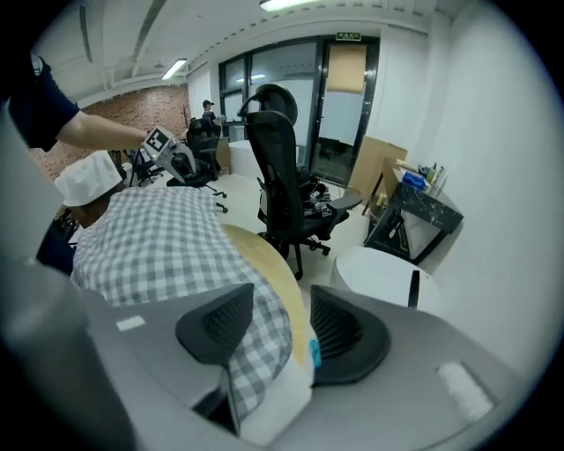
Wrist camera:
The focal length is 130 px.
Question: In the actual world, point <350, 127> is how far from point <307, 146>? Reply in plain English.
Answer: Roughly 0.84 meters.

Question: In the actual world, point <330, 258> is how far from point <233, 179>? Reply in plain English.
Answer: Roughly 2.20 meters.

Question: In the actual world, point <263, 172> is how far from point <296, 197>? Reply in plain English.
Answer: Roughly 0.37 meters.

Question: If I'm looking through this camera, how far away is point <350, 127>? Reply in plain English.
Answer: I'd say 1.79 meters.

Question: how far away is point <223, 157> from the camera in this shot
Reply in plain English.
Answer: That's 2.32 meters.

Question: How far off is point <296, 197> from whoever took this picture? Reply in plain English.
Answer: 0.58 meters or so.

